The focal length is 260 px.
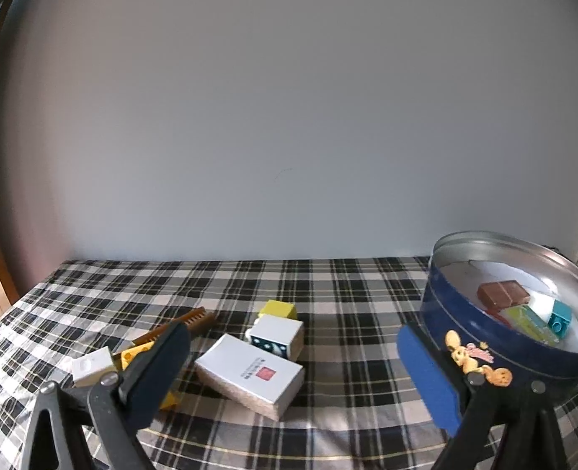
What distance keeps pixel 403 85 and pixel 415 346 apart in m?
0.35

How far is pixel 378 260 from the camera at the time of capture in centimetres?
38.0

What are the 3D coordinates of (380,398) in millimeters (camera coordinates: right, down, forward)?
(70, 124, 159)

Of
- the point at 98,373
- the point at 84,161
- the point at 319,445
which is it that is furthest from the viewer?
the point at 84,161

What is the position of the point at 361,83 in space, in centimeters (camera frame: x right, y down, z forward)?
(9.9, -21.2, 30.1)

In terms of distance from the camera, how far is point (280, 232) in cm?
38.3

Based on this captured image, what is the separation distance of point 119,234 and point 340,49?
470 mm

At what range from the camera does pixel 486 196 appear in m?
0.34

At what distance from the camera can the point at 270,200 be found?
1.207 feet

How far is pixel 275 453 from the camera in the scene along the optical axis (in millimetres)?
122

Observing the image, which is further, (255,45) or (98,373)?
(255,45)

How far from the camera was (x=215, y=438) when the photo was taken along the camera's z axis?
131mm

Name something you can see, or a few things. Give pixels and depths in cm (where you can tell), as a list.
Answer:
- round blue tin (505, 343)
- white cube (277, 336): 19.5 cm
- brown block (503, 293): 22.4 cm
- white box (250, 374): 16.4 cm
- yellow cube (279, 310): 23.4 cm
- brown comb (203, 320): 24.0 cm

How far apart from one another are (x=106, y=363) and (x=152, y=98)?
14.35 inches

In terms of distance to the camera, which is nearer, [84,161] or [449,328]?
[449,328]

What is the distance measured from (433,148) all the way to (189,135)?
36.2 centimetres

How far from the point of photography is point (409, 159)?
0.34 metres

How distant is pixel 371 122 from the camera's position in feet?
1.05
